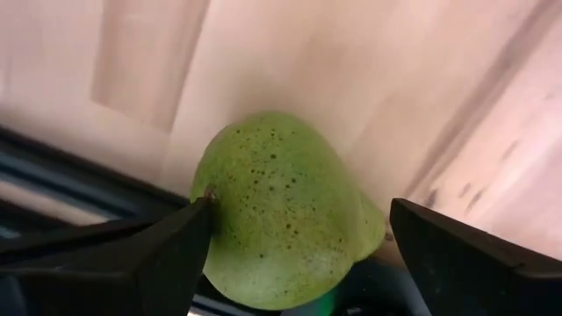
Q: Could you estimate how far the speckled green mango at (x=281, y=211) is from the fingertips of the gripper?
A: From the fingertips, the distance to the speckled green mango at (x=281, y=211) comes to 1.5 centimetres.
